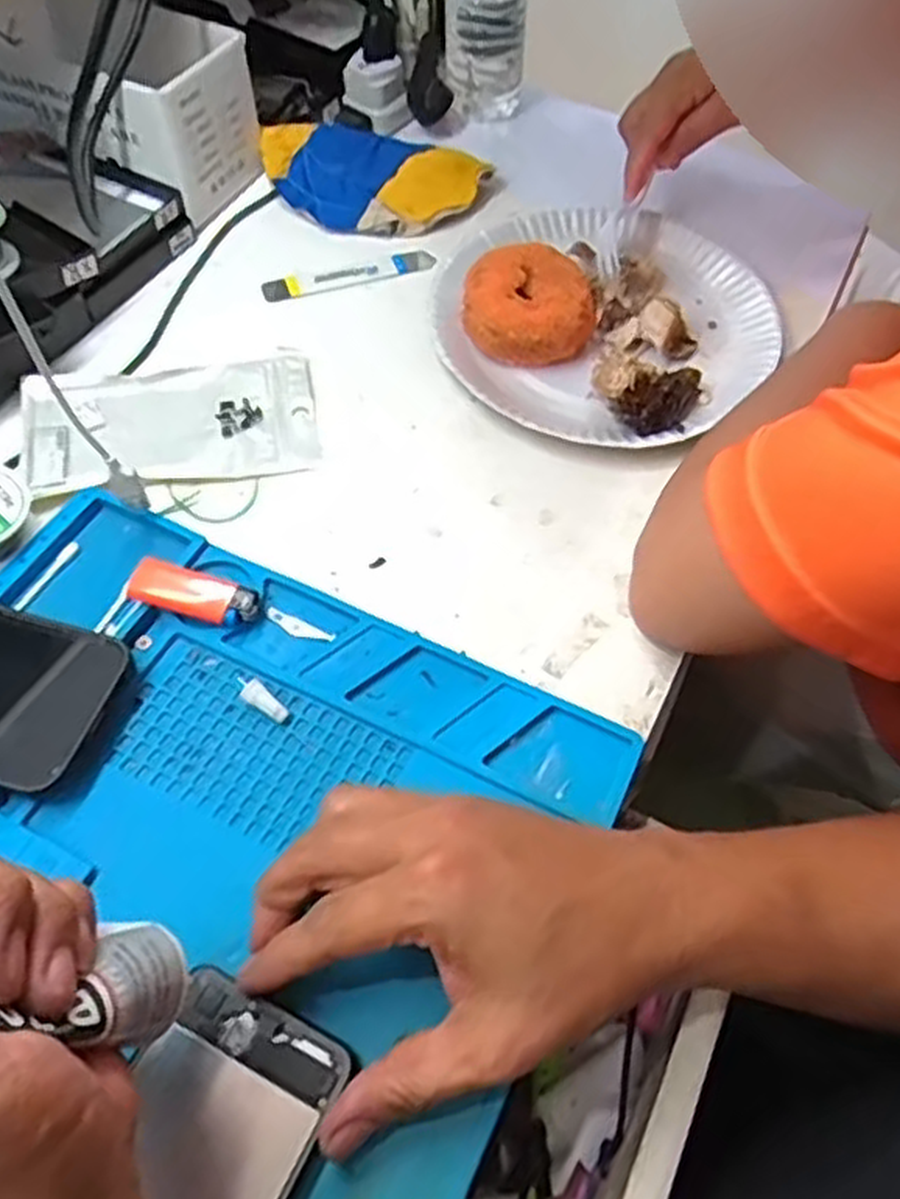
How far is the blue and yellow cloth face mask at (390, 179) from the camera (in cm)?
61.3
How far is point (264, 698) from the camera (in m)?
0.38
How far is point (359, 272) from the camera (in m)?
0.57
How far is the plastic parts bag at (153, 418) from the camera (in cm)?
48.7
